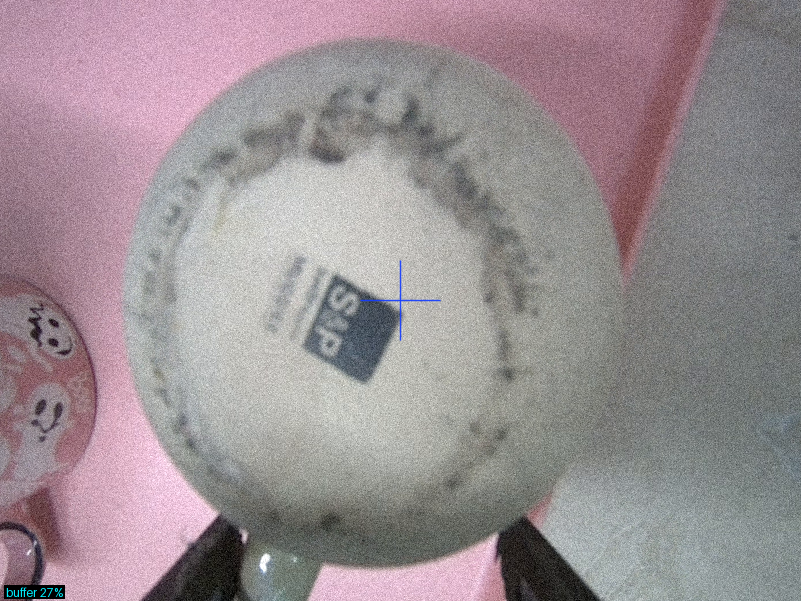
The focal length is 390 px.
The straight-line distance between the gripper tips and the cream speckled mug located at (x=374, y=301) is 3 inches.
